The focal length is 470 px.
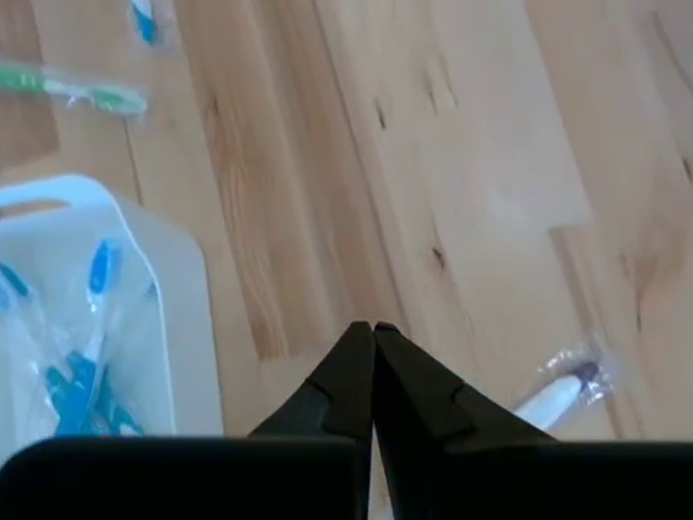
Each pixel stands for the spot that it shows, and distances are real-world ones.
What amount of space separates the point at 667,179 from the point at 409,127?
0.396 feet

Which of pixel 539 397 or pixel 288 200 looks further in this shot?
pixel 288 200

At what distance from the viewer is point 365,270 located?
0.774 feet

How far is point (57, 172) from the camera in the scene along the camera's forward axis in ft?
0.87

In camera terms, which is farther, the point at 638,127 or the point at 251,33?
the point at 251,33

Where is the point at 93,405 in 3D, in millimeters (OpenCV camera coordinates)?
(-129, 74, 231)

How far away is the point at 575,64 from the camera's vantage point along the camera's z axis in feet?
0.75

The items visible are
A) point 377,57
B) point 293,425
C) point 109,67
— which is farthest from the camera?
point 109,67

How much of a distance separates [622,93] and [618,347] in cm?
11.8

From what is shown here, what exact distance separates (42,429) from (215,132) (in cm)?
18.8

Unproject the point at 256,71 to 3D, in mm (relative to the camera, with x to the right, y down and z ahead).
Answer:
(-49, -101, 251)

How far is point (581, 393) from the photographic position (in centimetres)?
21.6

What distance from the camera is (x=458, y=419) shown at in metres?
0.06

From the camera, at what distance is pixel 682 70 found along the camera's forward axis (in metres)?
0.22

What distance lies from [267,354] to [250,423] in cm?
3.7

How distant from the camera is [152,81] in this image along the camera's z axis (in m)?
0.26

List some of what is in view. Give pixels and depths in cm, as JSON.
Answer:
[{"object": "loose green toothbrush", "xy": [10, 72], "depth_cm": 27.1}]

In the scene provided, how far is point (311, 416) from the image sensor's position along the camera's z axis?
0.06 metres
